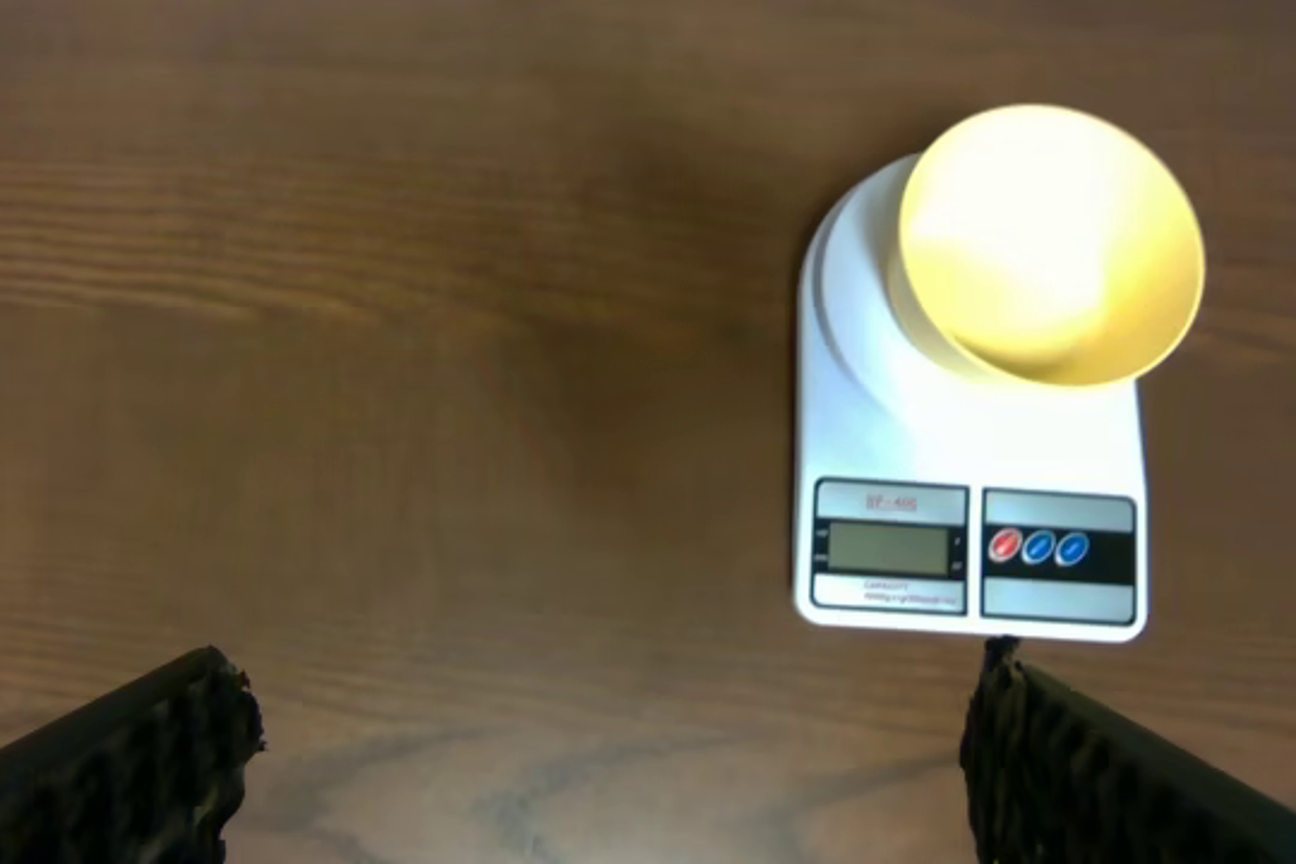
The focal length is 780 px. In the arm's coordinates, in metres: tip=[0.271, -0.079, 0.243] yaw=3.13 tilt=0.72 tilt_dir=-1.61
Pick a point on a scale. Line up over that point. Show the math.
Scale: at (970, 481)
Going straight down, the gripper lands at: (598, 663)
Gap right in the image ≈ 0.159 m
Gap up in the image ≈ 0.078 m
Image right, in the arm's axes = (cos(yaw), sin(yaw)) = (cos(3.13), sin(3.13)) = (-1.000, 0.012)
Image up, in the arm's axes = (-sin(yaw), cos(yaw)) = (-0.012, -1.000)
Move = gap right * image right + gap up * image up = 0.159 * (-1.000, 0.012) + 0.078 * (-0.012, -1.000) = (-0.160, -0.076) m
Target = tip + move = (0.271, -0.079) + (-0.160, -0.076) = (0.111, -0.155) m
Length of the move = sqrt((-0.160)^2 + (-0.076)^2) = 0.177 m
Lined up before moving (within 0.02 m)? 0.177 >= 0.02, so no
